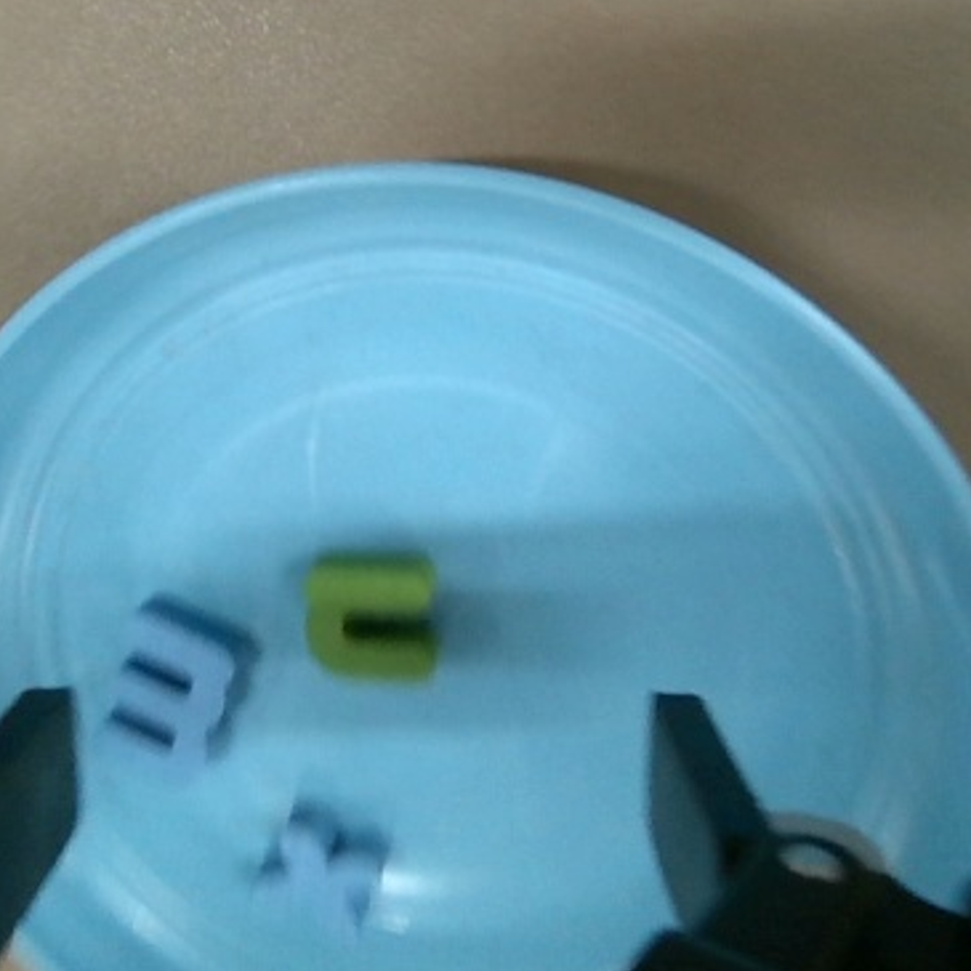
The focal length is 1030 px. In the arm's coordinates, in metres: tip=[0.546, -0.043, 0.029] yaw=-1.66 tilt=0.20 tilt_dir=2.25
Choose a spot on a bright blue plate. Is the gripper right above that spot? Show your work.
Bright blue plate: pixel (663, 485)
Where the gripper would land: (390, 669)
Gap right in the picture ≈ 0.049 m
Gap up in the picture ≈ 0.035 m
Picture right, in the arm's axes = (cos(yaw), sin(yaw)) = (cos(-1.66), sin(-1.66)) = (-0.089, -0.996)
Picture up, in the arm's axes = (-sin(yaw), cos(yaw)) = (0.996, -0.089)
Move = gap right × picture right + gap up × picture up = 0.049 × (-0.089, -0.996) + 0.035 × (0.996, -0.089) = (0.030, -0.052) m
Target = tip + move = (0.546, -0.043) + (0.030, -0.052) = (0.576, -0.095) m
Distance to move = √(0.030² + (-0.052)²) = 0.060 m
Lined up (within 0.02 m)? 0.060 ≥ 0.02, so no
